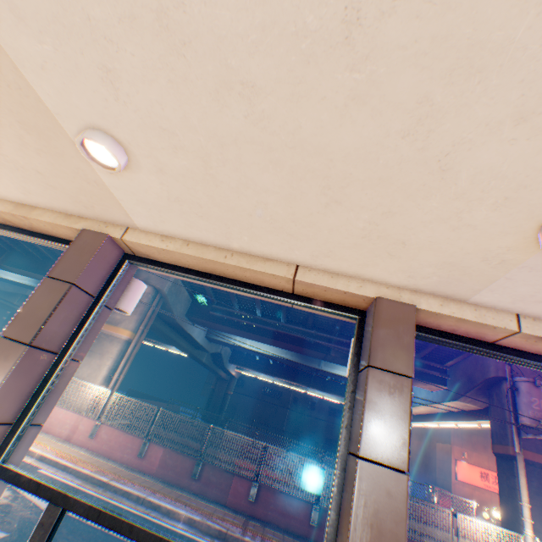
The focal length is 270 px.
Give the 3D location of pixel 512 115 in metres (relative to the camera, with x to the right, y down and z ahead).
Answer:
(0.92, -0.59, 1.03)

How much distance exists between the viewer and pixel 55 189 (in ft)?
8.25

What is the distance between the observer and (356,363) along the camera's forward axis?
2254 mm

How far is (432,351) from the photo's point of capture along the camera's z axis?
1686 centimetres

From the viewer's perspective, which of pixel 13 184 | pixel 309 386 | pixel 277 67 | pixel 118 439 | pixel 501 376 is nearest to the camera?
pixel 277 67

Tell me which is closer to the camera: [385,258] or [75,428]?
[385,258]

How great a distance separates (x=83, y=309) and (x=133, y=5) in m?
2.41

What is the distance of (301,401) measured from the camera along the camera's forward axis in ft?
172

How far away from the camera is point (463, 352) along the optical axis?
596 inches

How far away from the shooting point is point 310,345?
59.6 feet

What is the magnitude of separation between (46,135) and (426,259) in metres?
2.79

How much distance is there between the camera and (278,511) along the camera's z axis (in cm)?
977

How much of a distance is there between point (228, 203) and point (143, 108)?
740 millimetres

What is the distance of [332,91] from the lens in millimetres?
1137

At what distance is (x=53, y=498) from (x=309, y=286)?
2433 millimetres

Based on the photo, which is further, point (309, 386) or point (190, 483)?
point (309, 386)

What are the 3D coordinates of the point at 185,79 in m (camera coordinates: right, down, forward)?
(-0.40, -0.90, 1.27)

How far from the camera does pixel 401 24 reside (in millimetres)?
905

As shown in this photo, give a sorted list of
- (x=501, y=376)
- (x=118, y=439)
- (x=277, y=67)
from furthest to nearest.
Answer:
1. (x=501, y=376)
2. (x=118, y=439)
3. (x=277, y=67)

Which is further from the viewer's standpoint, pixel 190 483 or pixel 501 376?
pixel 501 376

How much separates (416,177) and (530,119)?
1.43 feet

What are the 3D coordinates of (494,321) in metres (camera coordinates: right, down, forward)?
(1.74, 0.39, 2.10)

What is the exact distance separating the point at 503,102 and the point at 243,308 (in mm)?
19198
